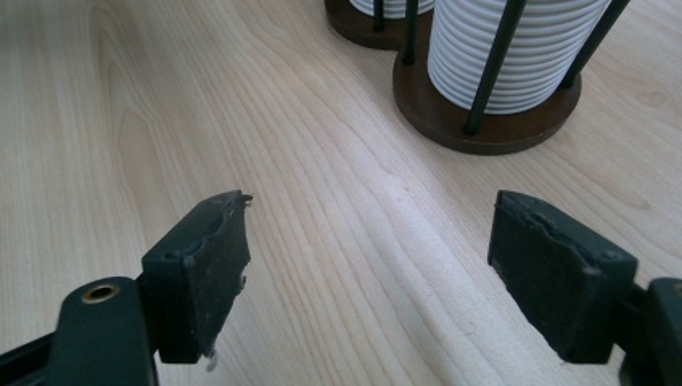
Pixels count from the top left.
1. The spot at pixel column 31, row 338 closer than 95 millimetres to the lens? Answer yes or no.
No
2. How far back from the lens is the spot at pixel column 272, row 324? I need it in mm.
167 millimetres
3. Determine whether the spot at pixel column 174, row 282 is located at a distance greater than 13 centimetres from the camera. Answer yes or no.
No
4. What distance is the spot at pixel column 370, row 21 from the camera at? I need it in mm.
243 millimetres
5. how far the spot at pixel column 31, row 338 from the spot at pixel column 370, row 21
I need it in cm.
27.2 centimetres
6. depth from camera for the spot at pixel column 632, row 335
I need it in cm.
6.2 centimetres
